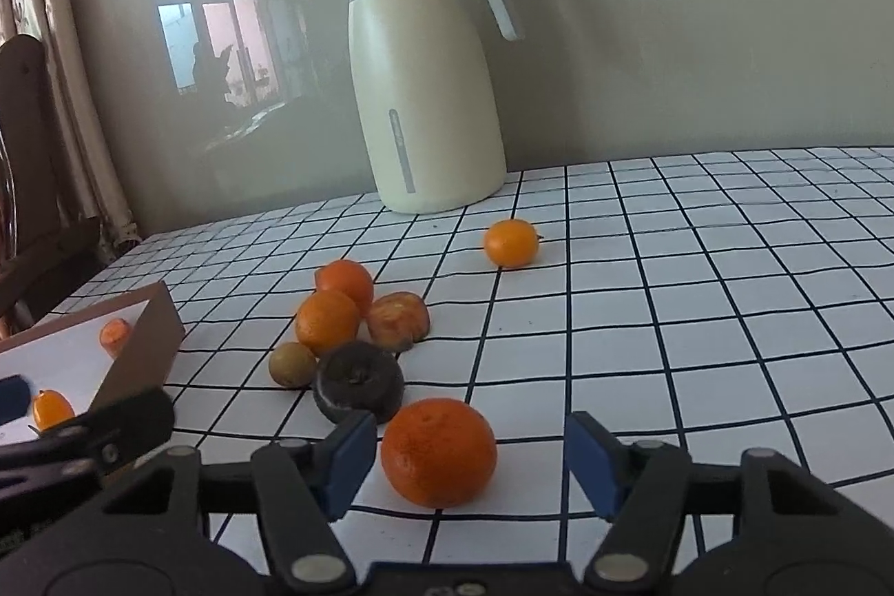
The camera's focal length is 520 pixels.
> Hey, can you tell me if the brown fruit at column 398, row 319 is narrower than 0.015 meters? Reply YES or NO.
NO
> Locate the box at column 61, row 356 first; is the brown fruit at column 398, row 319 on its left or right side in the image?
right
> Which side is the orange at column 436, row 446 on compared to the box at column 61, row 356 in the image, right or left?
right
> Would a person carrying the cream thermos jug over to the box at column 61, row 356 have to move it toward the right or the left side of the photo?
left
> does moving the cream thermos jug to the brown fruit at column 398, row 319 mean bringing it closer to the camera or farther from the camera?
closer
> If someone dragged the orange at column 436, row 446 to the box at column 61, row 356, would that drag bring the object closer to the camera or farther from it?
farther
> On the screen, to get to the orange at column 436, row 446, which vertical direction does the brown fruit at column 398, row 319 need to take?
down
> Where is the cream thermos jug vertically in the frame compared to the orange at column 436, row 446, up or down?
up
